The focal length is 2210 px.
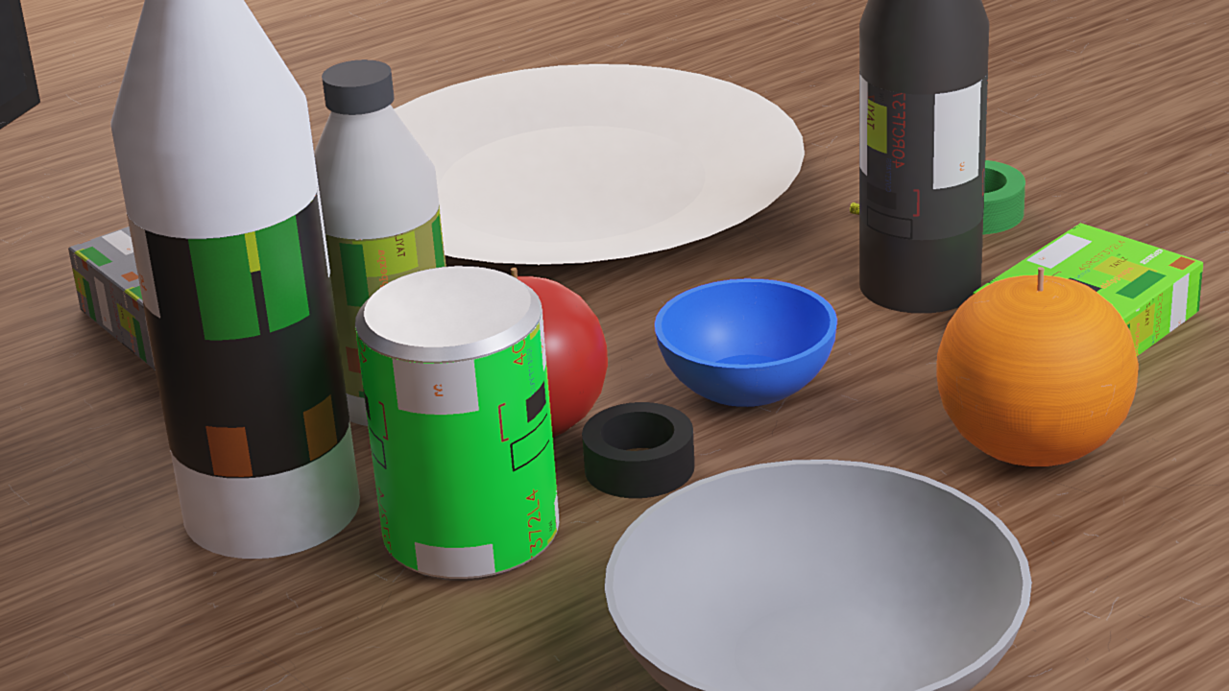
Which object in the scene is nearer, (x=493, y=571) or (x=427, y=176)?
(x=493, y=571)

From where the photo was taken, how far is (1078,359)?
902 mm

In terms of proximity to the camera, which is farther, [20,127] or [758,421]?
[20,127]

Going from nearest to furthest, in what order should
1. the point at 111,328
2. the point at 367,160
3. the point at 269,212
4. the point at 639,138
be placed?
the point at 269,212, the point at 367,160, the point at 111,328, the point at 639,138

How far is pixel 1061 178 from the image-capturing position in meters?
1.19

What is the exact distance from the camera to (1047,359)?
0.90 metres

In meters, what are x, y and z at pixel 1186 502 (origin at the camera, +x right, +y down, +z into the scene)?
(0.238, 0.065, 0.919)

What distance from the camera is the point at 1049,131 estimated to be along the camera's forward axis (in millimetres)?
1243

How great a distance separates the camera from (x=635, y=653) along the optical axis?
791 millimetres

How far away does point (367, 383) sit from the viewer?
0.87 m

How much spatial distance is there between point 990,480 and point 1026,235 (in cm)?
23.1

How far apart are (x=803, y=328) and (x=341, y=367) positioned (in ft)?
0.75

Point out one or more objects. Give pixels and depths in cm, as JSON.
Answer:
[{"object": "bowl", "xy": [746, 338], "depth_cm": 104.0}]

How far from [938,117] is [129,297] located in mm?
392

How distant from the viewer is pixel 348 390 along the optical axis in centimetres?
100.2

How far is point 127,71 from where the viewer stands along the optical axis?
0.84m

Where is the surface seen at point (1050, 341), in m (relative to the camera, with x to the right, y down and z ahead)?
(0.179, -0.002, 0.903)

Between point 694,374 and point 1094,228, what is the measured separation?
0.761 ft
